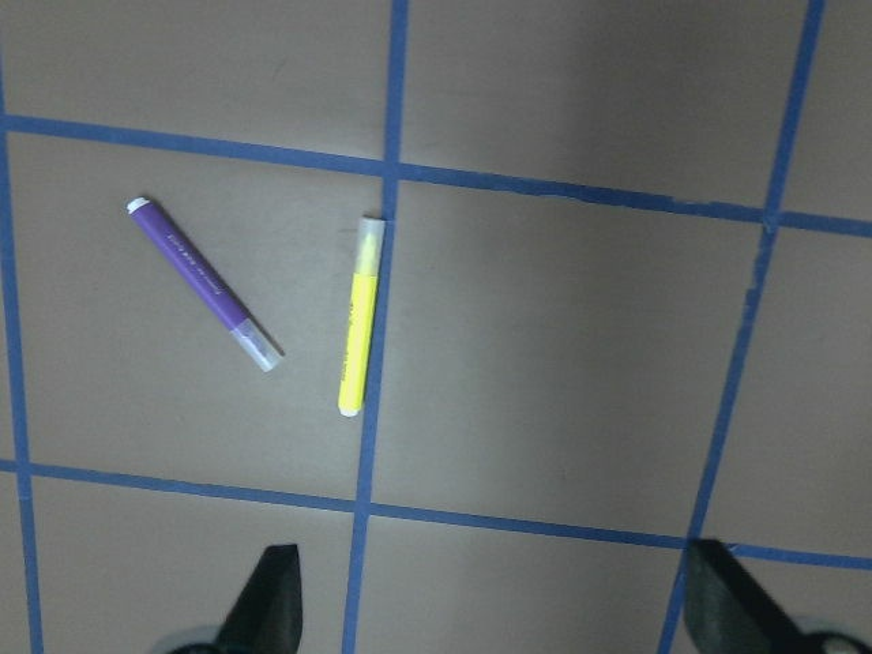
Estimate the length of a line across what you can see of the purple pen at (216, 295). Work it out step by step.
Physical span ≈ 13.4 cm
Endpoints: (135, 199), (275, 364)
Span in pixels = √((275 − 135)² + (364 − 199)²) = 216 px
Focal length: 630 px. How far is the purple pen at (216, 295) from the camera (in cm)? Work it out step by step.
Distance = focal length × physical span / span in pixels = 630 × 13.4 / 216 = 39.1 cm
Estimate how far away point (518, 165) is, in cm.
39.1
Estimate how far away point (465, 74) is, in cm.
37.7
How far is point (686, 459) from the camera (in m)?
0.447
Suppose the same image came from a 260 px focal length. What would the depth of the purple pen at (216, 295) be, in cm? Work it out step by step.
Distance = focal length × physical span / span in pixels = 260 × 13.4 / 216 = 16.1 cm
